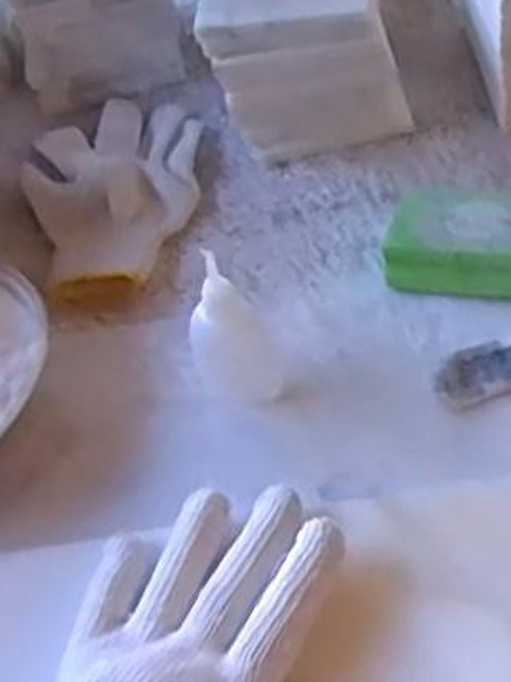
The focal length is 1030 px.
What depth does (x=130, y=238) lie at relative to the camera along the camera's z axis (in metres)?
0.621

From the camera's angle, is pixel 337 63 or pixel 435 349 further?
pixel 337 63

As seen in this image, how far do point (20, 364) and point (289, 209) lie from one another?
192 millimetres

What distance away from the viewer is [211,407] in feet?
1.761

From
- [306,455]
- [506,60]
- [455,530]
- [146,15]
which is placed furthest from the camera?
[146,15]

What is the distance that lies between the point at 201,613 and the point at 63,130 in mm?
356

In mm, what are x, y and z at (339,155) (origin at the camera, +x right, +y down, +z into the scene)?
(53, -118, 646)

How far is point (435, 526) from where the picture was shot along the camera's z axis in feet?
1.525

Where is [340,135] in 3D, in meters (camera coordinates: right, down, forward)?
(0.053, -0.129, 0.636)

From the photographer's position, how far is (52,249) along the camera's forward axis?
2.090 ft

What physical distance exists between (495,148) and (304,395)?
0.714 feet

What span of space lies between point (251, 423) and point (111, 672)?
0.146 metres

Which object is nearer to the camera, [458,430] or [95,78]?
[458,430]

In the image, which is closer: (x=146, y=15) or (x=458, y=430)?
(x=458, y=430)

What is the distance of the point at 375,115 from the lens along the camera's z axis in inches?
25.17

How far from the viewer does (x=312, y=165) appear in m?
0.646

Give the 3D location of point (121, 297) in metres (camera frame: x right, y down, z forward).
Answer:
(-0.076, -0.025, 0.599)

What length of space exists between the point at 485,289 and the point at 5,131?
1.199 ft

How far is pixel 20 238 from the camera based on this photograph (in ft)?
2.163

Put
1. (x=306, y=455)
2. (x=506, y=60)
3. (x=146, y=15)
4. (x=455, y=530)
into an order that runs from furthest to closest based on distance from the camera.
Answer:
(x=146, y=15) > (x=506, y=60) > (x=306, y=455) > (x=455, y=530)

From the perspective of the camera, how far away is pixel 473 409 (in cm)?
50.1

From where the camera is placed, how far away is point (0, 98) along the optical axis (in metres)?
0.728

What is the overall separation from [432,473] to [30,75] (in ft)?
1.328
